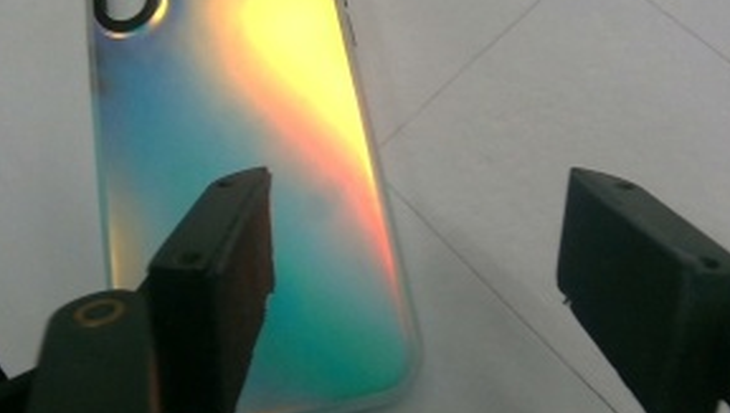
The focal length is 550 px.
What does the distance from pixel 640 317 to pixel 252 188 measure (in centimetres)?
6.2

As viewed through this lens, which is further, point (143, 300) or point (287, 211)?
point (287, 211)

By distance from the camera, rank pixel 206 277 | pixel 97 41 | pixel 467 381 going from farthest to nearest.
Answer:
pixel 97 41 → pixel 467 381 → pixel 206 277

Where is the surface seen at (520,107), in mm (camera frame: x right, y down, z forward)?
(44, -28, 154)

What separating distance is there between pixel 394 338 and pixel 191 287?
82mm

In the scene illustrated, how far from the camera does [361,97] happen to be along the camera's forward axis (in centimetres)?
15.7

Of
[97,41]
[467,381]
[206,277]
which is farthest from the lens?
[97,41]

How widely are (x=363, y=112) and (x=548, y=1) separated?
65 mm

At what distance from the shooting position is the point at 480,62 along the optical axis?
158 millimetres

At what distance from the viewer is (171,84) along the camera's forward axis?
6.36 inches

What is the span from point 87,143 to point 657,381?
6.10 inches

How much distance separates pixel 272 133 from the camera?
0.515ft

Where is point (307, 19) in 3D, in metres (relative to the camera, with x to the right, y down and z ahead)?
(-0.017, -0.056, 0.162)

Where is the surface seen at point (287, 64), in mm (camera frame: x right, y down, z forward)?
(-23, -42, 160)

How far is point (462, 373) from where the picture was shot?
0.463 feet

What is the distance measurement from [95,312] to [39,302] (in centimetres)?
10.0

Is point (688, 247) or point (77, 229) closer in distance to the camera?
point (688, 247)

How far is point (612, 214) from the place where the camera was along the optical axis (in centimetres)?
8.3

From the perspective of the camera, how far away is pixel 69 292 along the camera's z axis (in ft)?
0.501

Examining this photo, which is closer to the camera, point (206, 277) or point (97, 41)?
point (206, 277)

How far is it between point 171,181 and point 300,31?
0.057m

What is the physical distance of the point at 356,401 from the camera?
0.461 ft

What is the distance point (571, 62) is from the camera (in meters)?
0.156
